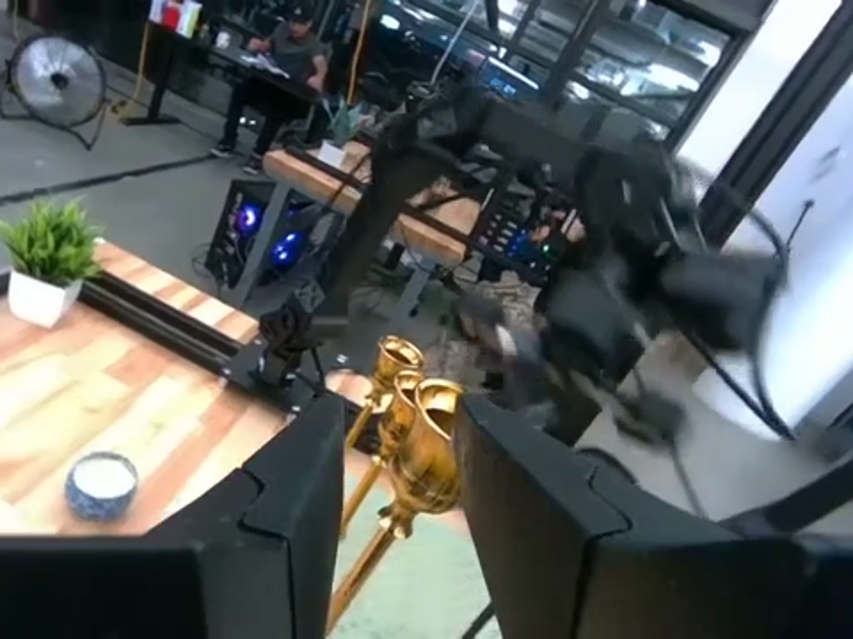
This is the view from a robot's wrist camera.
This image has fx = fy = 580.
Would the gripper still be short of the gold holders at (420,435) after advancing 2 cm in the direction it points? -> yes
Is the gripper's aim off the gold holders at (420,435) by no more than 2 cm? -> no
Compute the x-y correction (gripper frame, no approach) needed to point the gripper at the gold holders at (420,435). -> right: 0.9 cm, down: 2.9 cm
